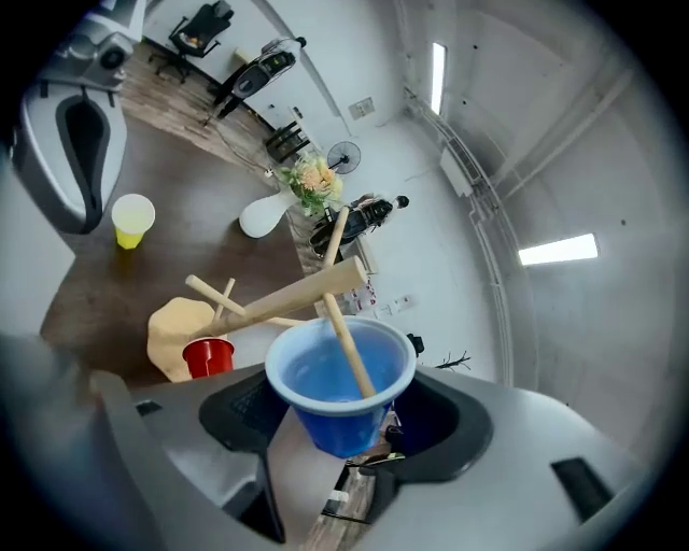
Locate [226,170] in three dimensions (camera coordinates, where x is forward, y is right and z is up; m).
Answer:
(0.401, -0.383, 0.368)

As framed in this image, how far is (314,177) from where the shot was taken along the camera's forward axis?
32.4cm

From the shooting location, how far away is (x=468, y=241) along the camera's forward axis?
8.459 ft

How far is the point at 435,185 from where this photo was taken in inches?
106.02

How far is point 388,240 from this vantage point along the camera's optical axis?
3.065m

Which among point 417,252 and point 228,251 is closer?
point 228,251

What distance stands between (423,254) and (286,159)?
3.294 m

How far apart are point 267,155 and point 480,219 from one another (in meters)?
3.635

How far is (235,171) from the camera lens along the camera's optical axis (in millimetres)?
439

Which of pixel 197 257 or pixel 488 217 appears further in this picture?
pixel 488 217

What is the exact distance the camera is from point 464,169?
190.8 centimetres

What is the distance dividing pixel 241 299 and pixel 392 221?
10.447ft

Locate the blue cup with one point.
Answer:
(328, 372)

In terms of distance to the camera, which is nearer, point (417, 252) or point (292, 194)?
point (292, 194)

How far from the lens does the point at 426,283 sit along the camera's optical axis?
9.410 feet

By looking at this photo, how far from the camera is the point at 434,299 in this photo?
9.278ft

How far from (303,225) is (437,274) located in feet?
8.480

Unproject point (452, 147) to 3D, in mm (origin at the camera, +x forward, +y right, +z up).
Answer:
(1879, 1765, 2181)
